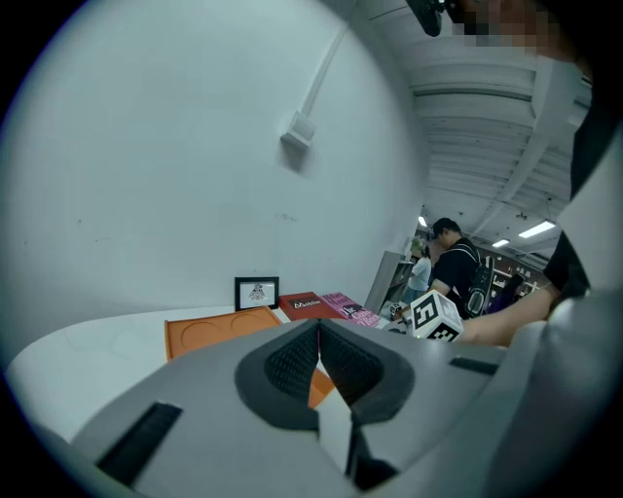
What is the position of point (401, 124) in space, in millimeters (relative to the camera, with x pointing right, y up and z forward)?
(652, 921, 787)

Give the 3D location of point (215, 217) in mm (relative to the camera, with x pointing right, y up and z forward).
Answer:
(-251, 81, 335)

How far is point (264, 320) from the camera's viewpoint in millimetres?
329

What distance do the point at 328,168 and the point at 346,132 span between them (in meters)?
0.20

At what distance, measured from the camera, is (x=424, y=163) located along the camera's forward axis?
4.532ft

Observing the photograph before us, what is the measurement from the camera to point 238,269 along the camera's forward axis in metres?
0.41

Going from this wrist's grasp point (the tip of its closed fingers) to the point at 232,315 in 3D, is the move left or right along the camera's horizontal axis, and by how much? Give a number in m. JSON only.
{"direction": "left", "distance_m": 0.197}

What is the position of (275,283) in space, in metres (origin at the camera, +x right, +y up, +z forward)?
(-0.130, -0.123, 0.502)

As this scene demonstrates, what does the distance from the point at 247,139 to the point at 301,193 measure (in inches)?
9.13

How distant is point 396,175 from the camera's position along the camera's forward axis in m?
0.91

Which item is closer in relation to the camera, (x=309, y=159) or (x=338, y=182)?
(x=309, y=159)

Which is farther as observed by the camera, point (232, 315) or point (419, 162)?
point (419, 162)

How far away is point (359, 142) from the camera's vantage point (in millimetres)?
579

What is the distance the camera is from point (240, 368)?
0.05 m

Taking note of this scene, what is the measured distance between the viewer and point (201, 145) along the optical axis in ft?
0.84

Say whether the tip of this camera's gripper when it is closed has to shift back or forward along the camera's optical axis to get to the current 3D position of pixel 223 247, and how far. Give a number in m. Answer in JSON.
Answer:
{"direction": "forward", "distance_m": 0.260}

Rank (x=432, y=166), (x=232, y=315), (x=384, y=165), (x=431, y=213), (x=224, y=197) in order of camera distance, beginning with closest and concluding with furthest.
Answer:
(x=232, y=315)
(x=224, y=197)
(x=384, y=165)
(x=432, y=166)
(x=431, y=213)

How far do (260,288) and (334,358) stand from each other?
0.43 metres

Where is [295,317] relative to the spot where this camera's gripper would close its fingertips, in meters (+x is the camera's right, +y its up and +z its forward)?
(-0.062, -0.163, 0.324)

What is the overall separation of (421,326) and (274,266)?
44.2 centimetres

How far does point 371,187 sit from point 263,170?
59.7 cm

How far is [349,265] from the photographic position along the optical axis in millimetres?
820

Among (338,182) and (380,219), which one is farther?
(380,219)

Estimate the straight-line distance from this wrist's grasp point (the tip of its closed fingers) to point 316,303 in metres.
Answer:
0.46

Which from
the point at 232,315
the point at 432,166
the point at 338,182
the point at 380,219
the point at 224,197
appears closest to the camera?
the point at 232,315

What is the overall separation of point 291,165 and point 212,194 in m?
0.25

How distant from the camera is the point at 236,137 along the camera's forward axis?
11.71 inches
